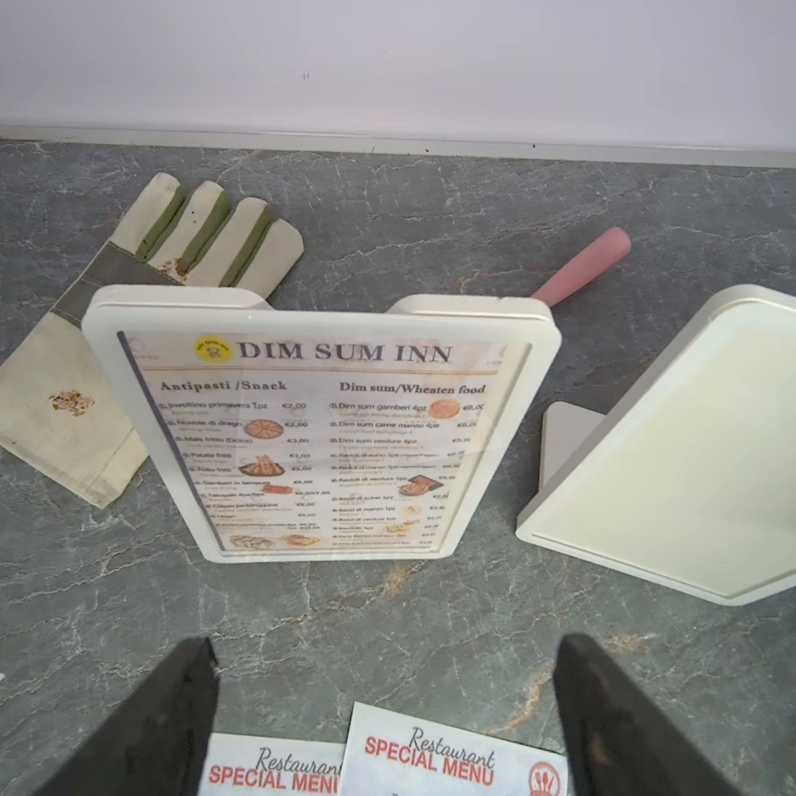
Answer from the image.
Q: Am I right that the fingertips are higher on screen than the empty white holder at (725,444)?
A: no
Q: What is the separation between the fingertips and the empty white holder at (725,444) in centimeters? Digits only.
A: 22
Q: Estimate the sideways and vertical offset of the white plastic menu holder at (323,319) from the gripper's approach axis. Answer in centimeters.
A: 2 to the left; 3 up
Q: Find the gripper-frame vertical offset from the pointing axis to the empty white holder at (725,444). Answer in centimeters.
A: 4 down
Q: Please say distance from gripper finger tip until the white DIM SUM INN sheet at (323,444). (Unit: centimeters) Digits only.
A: 13
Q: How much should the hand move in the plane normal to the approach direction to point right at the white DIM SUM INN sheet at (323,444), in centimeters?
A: 2 to the left; 3 down
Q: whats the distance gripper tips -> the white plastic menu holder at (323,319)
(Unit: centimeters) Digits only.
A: 10
